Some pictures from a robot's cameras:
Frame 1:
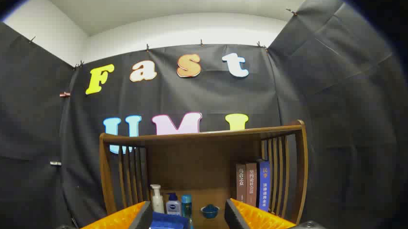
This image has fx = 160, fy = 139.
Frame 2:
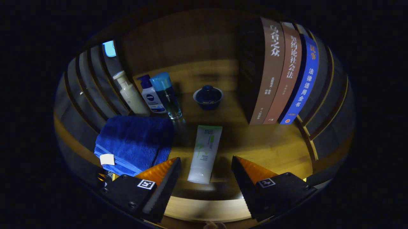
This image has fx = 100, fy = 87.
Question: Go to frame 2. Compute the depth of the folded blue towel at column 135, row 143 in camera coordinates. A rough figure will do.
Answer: 15 centimetres

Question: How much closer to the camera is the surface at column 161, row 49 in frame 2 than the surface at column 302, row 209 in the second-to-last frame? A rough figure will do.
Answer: 7 centimetres

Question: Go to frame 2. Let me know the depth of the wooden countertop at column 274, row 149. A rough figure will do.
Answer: 17 centimetres

